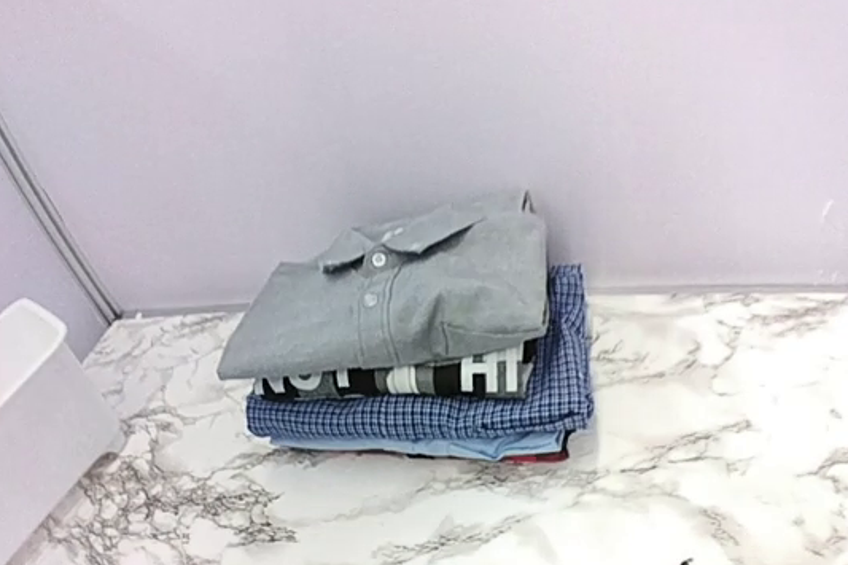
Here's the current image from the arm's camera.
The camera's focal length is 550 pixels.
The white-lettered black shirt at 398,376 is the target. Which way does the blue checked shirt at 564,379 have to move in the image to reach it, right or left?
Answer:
left
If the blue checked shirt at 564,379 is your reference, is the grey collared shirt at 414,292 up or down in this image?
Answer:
up
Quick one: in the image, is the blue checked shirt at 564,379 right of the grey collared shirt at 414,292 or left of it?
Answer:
right
